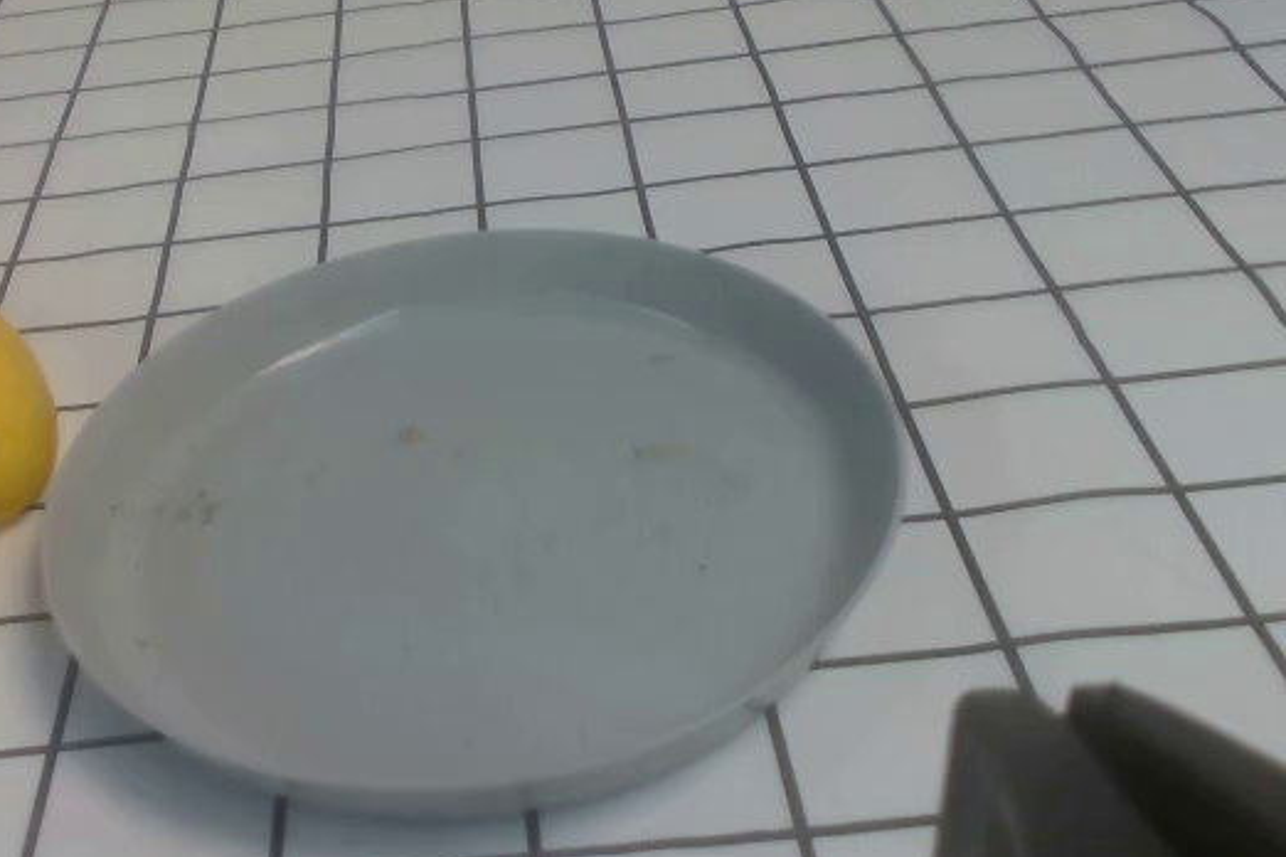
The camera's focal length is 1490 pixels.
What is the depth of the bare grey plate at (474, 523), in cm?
31.8
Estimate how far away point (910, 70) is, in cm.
48.3
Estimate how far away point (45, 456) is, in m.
0.358
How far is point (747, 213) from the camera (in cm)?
43.0
